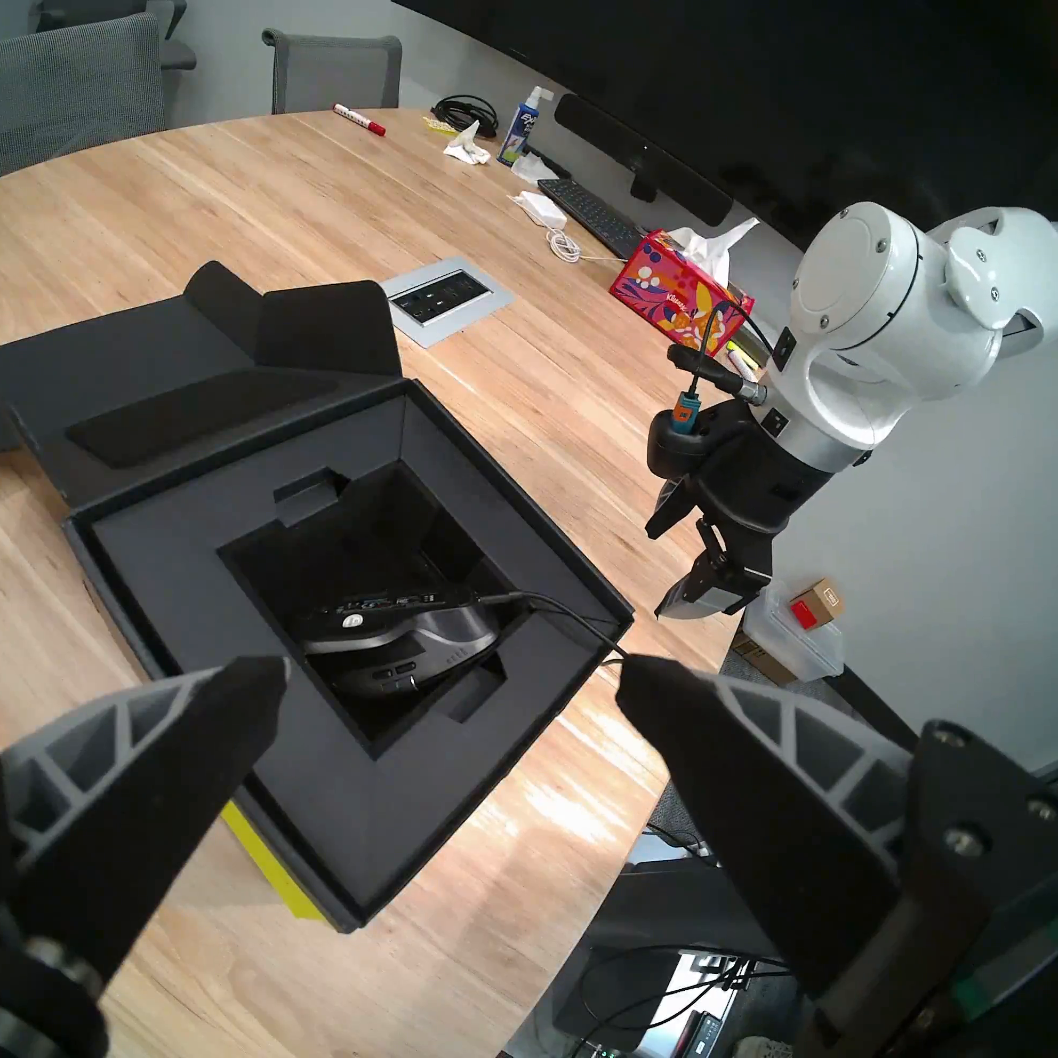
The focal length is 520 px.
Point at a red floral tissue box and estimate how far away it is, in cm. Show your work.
Position in the image: (658, 284)
Edge pixels: (630, 258), (733, 334)
Apparent size = √((733 − 630)² + (334 − 258)²) = 128 px
True size ≈ 22.4 cm
Depth = focal length × true size ÷ apparent size = 520 × 22.4 ÷ 128 = 91.0 cm
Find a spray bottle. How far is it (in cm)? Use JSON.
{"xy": [526, 115], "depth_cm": 106.9}
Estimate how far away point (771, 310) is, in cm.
117.6
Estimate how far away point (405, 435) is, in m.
0.327
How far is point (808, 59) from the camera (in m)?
0.745
